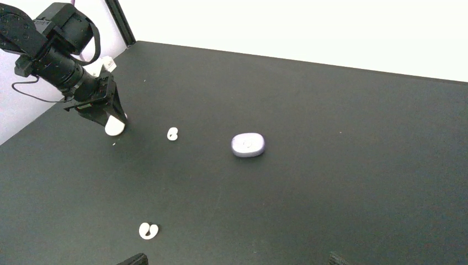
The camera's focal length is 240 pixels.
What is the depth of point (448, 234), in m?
0.318
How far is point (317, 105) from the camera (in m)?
0.511
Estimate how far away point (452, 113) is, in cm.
45.3
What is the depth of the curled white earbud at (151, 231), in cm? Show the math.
Physical span ~ 3.0 cm
Edges: (139, 231), (158, 231)
Span in pixels = 158 - 139 = 19 px
Distance from the camera = focal length * physical span / span in pixels = 240 * 3.0 / 19 = 37.9 cm
